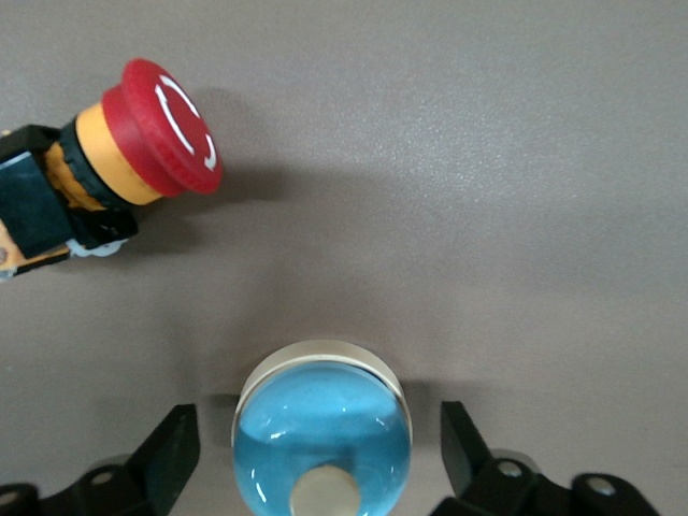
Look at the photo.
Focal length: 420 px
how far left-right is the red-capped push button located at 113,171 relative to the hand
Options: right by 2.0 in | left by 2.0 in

left by 2.0 in

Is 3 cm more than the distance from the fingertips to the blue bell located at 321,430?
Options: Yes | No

No

